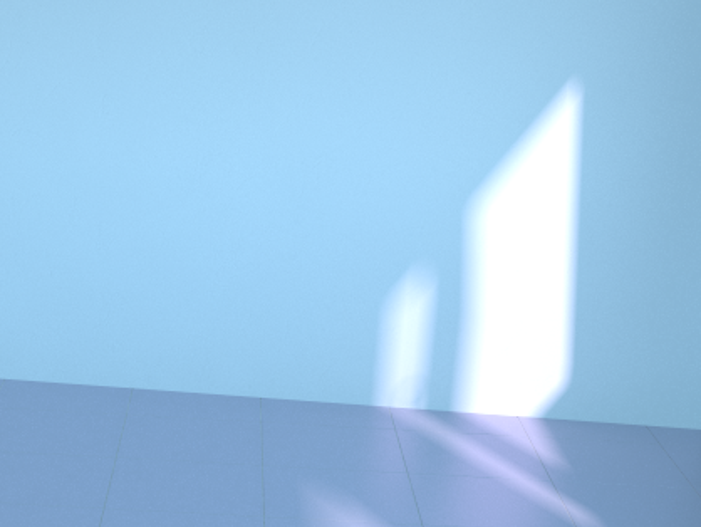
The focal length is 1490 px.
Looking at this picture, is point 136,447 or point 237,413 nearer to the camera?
point 136,447

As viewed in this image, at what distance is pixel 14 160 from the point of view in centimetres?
431

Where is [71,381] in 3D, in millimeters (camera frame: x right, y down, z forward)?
(-846, 357, 4461)

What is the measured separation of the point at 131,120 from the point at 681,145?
160 centimetres

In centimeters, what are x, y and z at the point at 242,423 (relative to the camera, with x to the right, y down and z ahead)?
(-31, 46, 423)

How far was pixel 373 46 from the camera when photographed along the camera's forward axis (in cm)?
434

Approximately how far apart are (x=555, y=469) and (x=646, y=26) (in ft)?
4.30

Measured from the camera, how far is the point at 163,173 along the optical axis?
4.33 m

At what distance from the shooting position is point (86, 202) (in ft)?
14.2

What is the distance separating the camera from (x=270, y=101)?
170 inches

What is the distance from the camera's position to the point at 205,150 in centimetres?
433

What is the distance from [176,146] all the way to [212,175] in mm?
129

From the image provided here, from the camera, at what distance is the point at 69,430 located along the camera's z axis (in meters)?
4.06

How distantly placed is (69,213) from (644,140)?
1.69 m

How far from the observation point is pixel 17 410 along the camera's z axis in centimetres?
419

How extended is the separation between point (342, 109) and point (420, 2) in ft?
1.22

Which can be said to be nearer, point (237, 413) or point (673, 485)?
point (673, 485)

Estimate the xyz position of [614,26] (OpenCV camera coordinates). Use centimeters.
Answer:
(75, -67, 439)

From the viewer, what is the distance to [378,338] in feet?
14.6

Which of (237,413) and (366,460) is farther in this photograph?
(237,413)

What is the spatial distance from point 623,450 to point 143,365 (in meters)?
1.43
